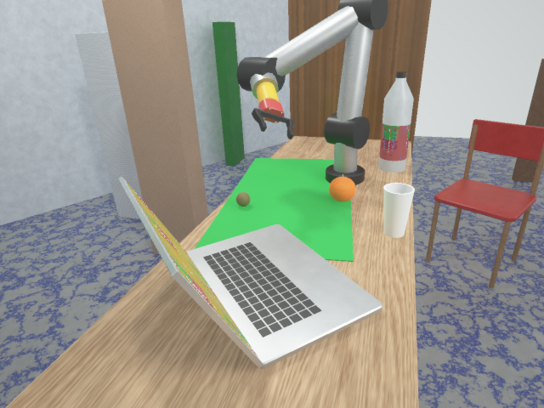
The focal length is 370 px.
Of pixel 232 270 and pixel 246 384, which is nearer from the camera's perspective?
pixel 246 384

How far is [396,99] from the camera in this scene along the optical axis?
3.706ft

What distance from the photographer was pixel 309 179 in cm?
118.5

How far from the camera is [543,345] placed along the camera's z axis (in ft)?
5.675

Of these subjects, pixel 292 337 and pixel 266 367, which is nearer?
pixel 266 367

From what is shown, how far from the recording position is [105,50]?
2539mm

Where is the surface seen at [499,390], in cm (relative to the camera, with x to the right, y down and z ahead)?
(94.3, 77.4, 152.6)

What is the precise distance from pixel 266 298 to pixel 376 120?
3.756 feet

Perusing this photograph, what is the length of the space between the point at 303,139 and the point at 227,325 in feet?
4.173

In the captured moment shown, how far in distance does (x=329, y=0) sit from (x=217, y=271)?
120.9 cm

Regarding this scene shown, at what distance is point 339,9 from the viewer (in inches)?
39.57

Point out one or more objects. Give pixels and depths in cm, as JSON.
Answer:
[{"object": "laptop", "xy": [263, 287], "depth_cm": 67.0}, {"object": "bottle", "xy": [396, 126], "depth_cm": 115.9}, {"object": "cup", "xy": [396, 208], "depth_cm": 80.5}]

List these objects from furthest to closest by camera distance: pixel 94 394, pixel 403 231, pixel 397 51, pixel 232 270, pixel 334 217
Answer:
pixel 397 51
pixel 334 217
pixel 403 231
pixel 232 270
pixel 94 394

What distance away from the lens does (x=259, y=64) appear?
3.221 ft

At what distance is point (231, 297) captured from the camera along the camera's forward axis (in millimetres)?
649

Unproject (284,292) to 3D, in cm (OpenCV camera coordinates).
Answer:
(2.2, 15.8, 65.5)

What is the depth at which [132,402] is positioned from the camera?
486mm

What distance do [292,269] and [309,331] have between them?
0.164 meters
